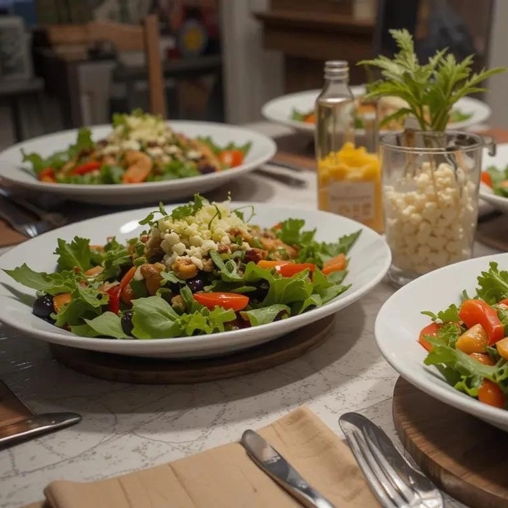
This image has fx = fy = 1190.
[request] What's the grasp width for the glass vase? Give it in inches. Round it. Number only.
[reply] 3
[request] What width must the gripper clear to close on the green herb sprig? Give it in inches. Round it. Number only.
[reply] 4
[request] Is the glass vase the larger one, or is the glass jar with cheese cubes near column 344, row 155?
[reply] glass jar with cheese cubes
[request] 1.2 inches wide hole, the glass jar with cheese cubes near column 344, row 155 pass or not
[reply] no
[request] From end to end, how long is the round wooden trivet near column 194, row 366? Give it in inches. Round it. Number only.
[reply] 8
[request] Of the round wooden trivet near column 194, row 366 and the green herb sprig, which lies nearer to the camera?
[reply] round wooden trivet
